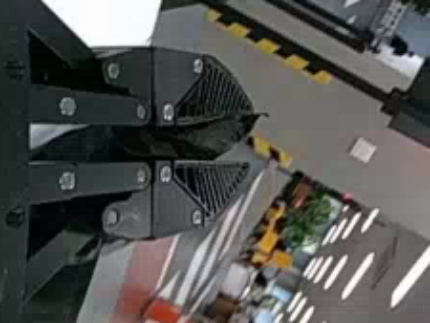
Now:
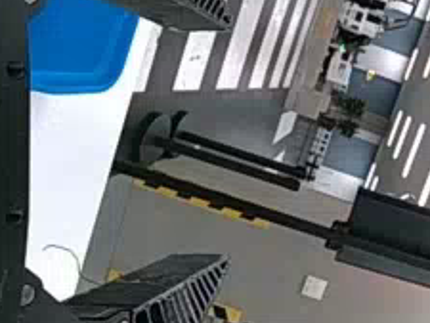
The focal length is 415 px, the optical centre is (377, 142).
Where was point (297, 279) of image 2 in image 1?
[348, 140]
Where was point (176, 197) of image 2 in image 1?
[246, 39]
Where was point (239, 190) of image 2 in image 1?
[308, 42]
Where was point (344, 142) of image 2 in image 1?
[416, 20]
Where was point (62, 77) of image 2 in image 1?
out of view
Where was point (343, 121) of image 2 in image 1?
out of view
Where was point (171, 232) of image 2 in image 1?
[238, 72]
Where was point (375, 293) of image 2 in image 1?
[420, 167]
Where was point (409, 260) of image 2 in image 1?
out of view
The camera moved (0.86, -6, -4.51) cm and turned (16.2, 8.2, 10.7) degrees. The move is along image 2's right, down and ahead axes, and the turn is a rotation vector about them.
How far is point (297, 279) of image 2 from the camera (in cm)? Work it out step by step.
Same point in image 1: (348, 140)
Lens distortion: small
With the camera's turn undone = (348, 140) rotated by (-16.2, -8.2, -10.7) degrees = (296, 273)
Disparity in y = 273 - 279 = -6 px, too small to triangulate
Depth ≈ 231.7 cm
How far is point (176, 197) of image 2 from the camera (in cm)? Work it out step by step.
Same point in image 1: (246, 39)
Lens distortion: small
With the camera's turn undone = (246, 39) rotated by (-16.2, -8.2, -10.7) degrees = (174, 188)
Disparity in y = 188 - 197 = -9 px, too small to triangulate
Depth ≈ 222.0 cm
